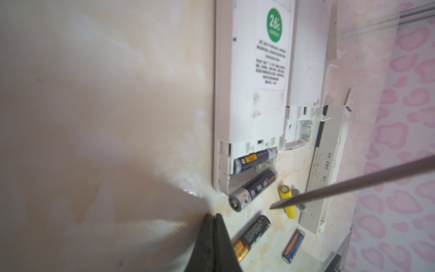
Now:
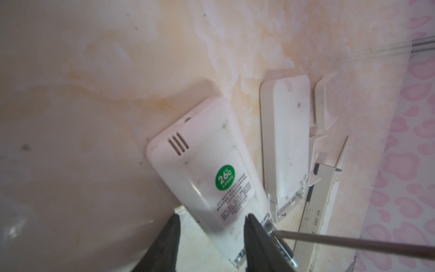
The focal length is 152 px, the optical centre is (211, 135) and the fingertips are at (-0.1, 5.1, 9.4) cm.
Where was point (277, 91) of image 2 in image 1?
out of view
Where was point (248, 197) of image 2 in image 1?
[278, 86]
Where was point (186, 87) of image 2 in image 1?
out of view
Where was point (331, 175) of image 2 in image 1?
[341, 113]
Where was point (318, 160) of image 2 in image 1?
[327, 101]
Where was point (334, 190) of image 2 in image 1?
[345, 130]
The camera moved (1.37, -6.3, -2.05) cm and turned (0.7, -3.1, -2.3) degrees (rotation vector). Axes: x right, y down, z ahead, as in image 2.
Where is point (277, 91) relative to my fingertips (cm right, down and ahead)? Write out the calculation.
In image 1: out of view, so can't triangulate
Estimated depth: about 11.0 cm
Right of the camera: about 4.8 cm
Down from the camera: about -3.0 cm
From the fingertips = (right, down, depth) - fingertips = (4.8, -3.0, 11.0) - (-0.1, 5.1, 9.4) = (4.9, -8.1, 1.6) cm
Between the fingers? no
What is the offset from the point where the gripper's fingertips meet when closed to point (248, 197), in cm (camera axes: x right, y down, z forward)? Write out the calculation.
In image 1: (278, 86)
Lens distortion: small
Without the rotation = (278, 86) rotated by (-0.7, 3.1, 2.3) degrees = (290, 90)
Parallax in y = 90 - 197 = -107 px
Pixels from centre = 90 - 135 = -45 px
Depth = (focal length * move down - pixels from centre * move ahead) / parallax = (152 * (-6.3) - (-45) * (-2.05)) / (-107) = (-957.6 - 92.25) / (-107) = -1049.85 / (-107) = 9.8 cm
Right of the camera: about 2.4 cm
Down from the camera: about 3.7 cm
From the fingertips = (right, down, depth) - fingertips = (2.4, 3.7, 9.8) - (-0.1, 5.1, 9.4) = (2.5, -1.4, 0.4) cm
Between the fingers? maybe
